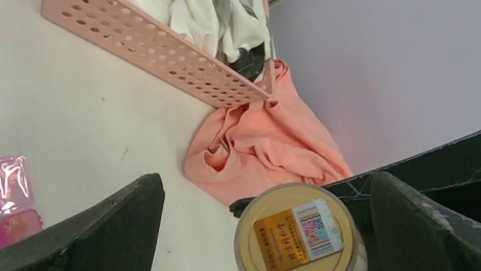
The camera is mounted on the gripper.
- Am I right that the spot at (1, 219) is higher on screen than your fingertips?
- No.
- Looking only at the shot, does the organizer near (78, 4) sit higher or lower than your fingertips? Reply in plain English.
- In the shot, the organizer near (78, 4) appears higher than the fingertips.
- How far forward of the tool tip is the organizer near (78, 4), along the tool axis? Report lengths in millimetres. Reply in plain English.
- The organizer near (78, 4) lies ahead of the gripper tips, along the gripper axis, by 241 millimetres.
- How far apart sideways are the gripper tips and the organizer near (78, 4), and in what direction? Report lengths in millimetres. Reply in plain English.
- Relative to the jaws, the side-to-side position of the organizer near (78, 4) is 170 millimetres to the left.
